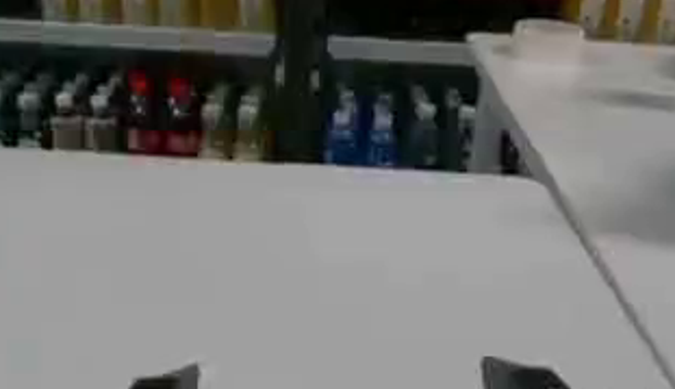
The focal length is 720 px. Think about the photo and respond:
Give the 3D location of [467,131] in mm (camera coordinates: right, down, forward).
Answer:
(254, -122, 1422)

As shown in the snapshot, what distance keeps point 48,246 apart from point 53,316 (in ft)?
0.281

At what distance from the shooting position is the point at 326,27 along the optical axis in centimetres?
127.5

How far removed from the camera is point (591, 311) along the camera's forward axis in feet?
1.518

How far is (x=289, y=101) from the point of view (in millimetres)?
1310

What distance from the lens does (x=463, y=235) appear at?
1.789 ft

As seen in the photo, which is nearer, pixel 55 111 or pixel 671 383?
pixel 671 383

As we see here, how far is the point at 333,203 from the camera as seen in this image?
58.1 centimetres

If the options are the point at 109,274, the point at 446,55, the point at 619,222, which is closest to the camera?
the point at 109,274

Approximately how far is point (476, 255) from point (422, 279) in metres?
0.056

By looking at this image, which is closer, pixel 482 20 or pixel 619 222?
pixel 619 222

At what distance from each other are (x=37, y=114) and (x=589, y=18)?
1.069m

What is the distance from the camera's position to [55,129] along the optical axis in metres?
1.405

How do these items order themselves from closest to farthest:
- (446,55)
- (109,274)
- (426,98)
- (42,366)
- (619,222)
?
1. (42,366)
2. (109,274)
3. (619,222)
4. (446,55)
5. (426,98)

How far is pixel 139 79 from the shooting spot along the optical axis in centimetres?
141.5

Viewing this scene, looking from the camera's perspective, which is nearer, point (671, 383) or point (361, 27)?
point (671, 383)

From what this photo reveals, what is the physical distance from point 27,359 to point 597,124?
65.5 cm

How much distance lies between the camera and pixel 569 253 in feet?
1.744

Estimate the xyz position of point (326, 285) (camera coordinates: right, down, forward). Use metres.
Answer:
(-0.007, 0.060, 0.467)

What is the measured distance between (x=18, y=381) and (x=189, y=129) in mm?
1089

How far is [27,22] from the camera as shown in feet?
4.301

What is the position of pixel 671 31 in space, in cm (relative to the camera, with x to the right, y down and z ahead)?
(62.3, -30.2, 136.0)

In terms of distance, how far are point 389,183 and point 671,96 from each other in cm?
51.3
